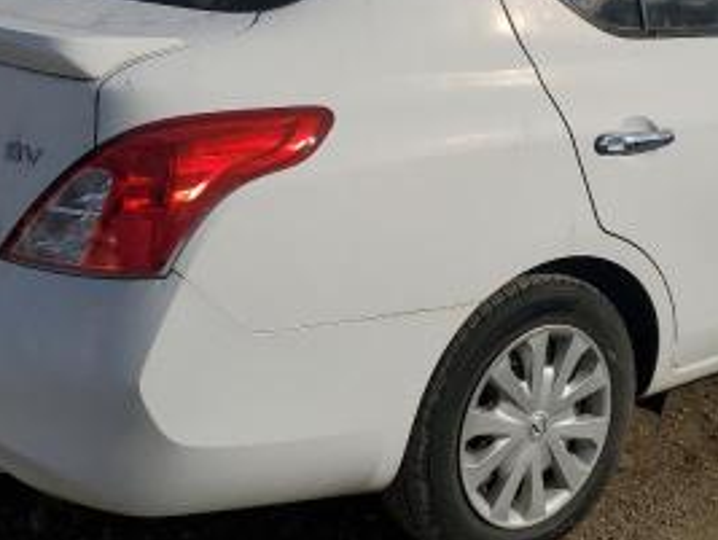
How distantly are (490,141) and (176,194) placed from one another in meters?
0.70

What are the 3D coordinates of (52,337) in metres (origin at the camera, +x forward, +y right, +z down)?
(2.79, -0.57, 0.12)

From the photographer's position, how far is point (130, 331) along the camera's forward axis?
2730 millimetres

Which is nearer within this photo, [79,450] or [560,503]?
[79,450]

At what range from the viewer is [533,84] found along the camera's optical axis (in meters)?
3.16

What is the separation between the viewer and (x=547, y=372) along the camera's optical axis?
3.30m

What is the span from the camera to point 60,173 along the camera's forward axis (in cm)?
281

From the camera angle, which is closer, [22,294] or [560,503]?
[22,294]

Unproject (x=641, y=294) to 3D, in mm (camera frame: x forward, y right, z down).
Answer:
(3439, 664, 57)

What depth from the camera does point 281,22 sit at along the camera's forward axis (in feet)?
9.81

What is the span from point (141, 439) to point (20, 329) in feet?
1.02

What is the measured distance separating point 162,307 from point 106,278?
12 centimetres

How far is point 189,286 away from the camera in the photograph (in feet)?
8.96

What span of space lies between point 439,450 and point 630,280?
635mm

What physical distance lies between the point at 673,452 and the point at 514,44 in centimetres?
142

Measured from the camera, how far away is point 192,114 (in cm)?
277

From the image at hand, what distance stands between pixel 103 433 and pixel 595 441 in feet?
4.04

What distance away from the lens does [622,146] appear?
3.27m

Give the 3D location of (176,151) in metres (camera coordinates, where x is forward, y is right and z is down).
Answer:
(2.74, -0.34, -0.22)

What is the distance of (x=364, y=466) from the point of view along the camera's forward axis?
120 inches
